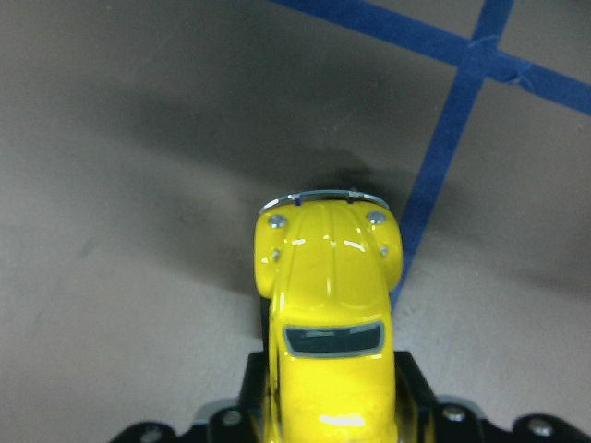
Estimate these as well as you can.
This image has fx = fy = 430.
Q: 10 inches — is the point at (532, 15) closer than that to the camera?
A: yes
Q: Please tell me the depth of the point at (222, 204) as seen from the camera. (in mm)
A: Roughly 158 millimetres from the viewpoint.
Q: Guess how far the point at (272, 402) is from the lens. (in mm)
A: 137 millimetres from the camera.
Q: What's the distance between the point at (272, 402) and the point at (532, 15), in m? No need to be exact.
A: Around 0.16 metres.
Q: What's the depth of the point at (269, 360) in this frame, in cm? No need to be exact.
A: I'd say 15 centimetres.
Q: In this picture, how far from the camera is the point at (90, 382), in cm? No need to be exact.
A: I'd estimate 17 centimetres.
